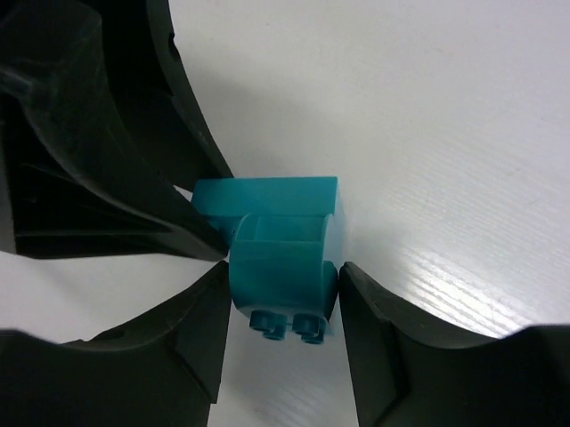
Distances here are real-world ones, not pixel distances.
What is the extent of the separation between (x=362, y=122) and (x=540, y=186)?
3.73 inches

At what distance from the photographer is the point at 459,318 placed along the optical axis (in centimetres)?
17.2

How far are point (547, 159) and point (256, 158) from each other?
152mm

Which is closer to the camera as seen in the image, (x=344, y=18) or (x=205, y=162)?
(x=205, y=162)

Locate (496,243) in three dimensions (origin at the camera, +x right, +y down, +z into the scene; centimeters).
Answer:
(10.3, 1.4, 17.3)

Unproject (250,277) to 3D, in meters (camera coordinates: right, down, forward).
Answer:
(-0.013, 0.021, 0.118)

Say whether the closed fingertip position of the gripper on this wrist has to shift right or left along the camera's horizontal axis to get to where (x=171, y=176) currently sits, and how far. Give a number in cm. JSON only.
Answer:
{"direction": "left", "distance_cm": 5.2}

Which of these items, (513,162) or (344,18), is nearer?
(513,162)

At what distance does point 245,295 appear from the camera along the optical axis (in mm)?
119

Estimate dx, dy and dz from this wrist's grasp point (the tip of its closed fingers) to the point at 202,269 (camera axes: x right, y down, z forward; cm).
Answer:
(-4.9, 0.8, 5.6)

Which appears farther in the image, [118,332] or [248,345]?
[248,345]

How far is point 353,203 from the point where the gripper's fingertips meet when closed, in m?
0.064

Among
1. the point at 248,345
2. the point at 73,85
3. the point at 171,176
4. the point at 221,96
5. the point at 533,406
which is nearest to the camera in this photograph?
the point at 533,406

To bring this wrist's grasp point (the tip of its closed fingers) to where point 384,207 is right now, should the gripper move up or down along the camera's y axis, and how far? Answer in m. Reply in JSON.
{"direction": "up", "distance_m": 0.028}

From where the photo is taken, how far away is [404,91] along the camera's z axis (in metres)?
0.193

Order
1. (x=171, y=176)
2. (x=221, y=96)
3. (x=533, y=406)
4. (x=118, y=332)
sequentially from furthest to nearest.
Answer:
(x=221, y=96) > (x=171, y=176) > (x=118, y=332) > (x=533, y=406)

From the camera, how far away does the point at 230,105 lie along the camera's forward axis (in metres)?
0.215

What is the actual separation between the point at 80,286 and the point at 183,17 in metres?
0.188

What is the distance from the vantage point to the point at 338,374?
18.1cm

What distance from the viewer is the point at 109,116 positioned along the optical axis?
0.229 feet

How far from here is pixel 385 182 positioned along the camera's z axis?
7.44 inches

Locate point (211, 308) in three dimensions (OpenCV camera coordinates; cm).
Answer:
(-2.1, 2.5, 9.4)

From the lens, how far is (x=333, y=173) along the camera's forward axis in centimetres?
19.5

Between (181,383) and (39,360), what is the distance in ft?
0.114

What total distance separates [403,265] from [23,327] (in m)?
0.240

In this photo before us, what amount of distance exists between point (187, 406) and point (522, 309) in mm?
166

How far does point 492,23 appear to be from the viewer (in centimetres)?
18.8
